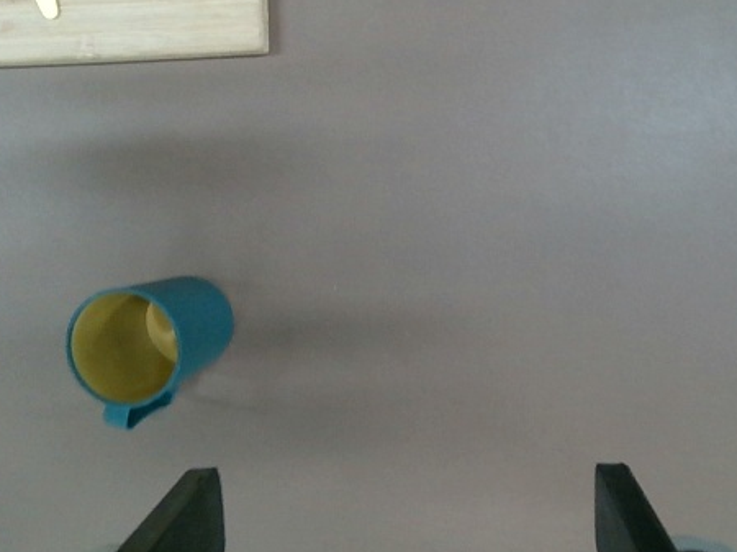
How far am I from the cup near x=140, y=339, measured at the fingertips, in cm? Return JSON.
Answer: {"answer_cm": 41.1}
